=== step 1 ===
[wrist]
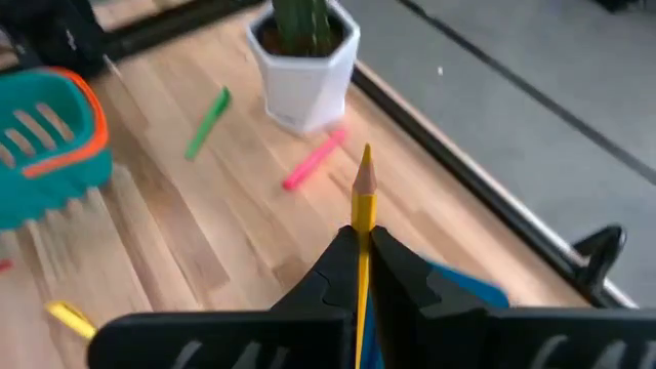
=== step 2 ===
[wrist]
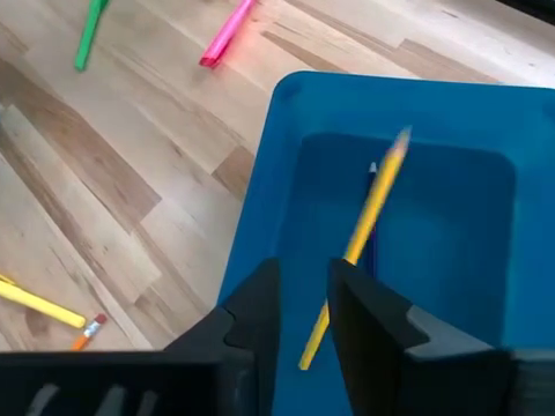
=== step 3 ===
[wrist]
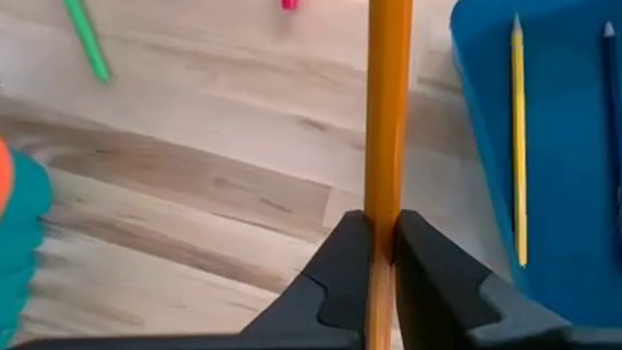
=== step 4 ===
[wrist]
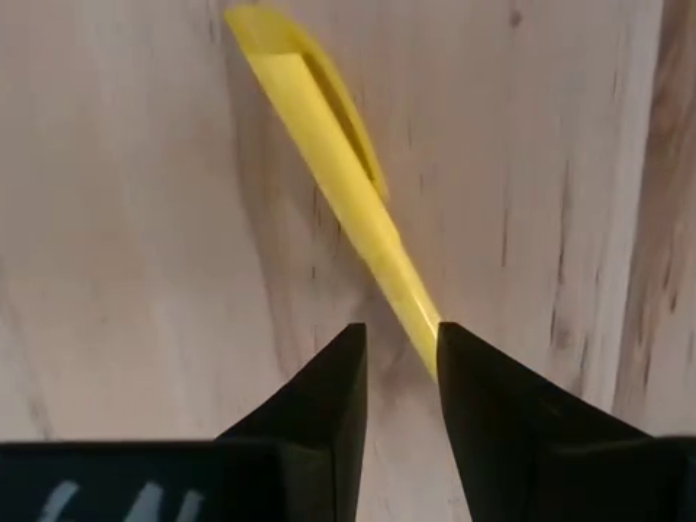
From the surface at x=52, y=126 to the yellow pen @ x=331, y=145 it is 3.0 in.
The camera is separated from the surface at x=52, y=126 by 4.9 in.
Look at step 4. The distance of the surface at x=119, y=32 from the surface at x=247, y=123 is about 1.5 in.
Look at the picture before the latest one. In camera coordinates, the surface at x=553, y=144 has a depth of 13.2 in.
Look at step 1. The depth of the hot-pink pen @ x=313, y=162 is 18.6 in.
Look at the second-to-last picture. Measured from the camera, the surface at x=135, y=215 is 15.3 in away.
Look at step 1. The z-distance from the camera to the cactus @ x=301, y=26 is 15.2 in.
